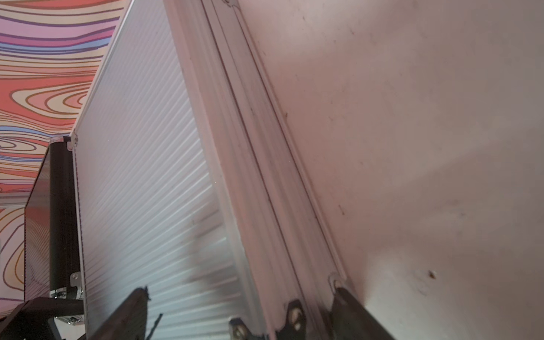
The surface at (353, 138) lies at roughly 131 mm from the camera.
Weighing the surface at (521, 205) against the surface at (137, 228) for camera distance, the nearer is the surface at (521, 205).
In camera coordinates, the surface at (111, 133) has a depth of 172 mm.
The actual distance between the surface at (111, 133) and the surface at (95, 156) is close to 41 mm.
